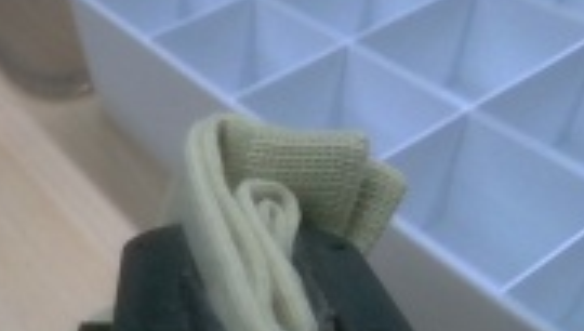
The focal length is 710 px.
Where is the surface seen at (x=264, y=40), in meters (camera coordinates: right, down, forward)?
(-0.014, -0.059, 0.346)

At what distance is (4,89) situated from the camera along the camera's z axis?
37.9 cm

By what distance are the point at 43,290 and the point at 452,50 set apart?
0.721 feet

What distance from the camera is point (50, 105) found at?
36.7 centimetres

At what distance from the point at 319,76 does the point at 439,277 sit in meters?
0.135

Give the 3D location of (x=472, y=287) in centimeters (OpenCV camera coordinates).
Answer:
(4.3, 3.0, 18.0)

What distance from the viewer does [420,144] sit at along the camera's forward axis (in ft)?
0.865

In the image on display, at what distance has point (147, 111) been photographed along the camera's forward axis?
0.978 feet

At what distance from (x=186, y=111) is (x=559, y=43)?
6.51 inches

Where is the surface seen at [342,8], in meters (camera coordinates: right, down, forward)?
(0.024, -0.080, 0.382)

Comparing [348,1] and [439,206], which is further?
[348,1]

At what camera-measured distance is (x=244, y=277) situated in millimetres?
86

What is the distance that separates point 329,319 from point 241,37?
0.278 meters

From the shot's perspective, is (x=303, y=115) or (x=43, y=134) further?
(x=43, y=134)

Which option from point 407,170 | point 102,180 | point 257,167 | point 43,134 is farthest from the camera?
point 43,134

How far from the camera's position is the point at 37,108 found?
365 mm

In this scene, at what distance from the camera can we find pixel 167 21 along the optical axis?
1.248 ft

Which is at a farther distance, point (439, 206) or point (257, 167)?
point (439, 206)

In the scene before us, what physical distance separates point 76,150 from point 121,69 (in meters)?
0.063

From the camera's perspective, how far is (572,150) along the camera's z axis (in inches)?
13.11

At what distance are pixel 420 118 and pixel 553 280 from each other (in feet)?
0.279

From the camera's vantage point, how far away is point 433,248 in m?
0.186

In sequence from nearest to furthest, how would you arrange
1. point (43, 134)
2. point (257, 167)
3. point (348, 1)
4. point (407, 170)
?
point (257, 167)
point (407, 170)
point (43, 134)
point (348, 1)
